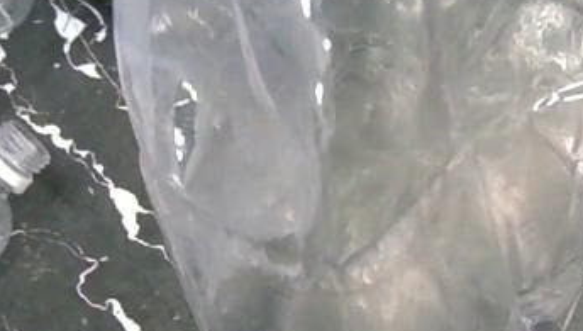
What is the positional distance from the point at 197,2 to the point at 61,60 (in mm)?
351

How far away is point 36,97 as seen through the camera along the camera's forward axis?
0.417 metres

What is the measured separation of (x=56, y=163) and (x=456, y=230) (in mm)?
342

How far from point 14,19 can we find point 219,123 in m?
0.371

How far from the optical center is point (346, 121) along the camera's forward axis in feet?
0.285

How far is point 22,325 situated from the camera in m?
0.383

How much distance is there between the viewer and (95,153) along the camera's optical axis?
400 mm

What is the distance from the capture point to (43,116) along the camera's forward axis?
41.3 cm

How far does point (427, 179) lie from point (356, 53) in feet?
0.057

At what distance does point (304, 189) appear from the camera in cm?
8.9

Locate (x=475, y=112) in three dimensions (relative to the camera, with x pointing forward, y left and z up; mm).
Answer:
(90, -23, 7)

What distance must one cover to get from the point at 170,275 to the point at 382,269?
292 millimetres

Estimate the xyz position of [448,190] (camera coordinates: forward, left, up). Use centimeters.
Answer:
(9.0, -2.0, -0.3)

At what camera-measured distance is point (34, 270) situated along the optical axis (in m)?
0.390

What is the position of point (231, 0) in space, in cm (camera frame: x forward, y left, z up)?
(8.8, 0.6, 1.9)

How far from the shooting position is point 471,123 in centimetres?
9.0

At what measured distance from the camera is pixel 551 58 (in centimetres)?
9.1

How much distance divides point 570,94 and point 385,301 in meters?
0.036
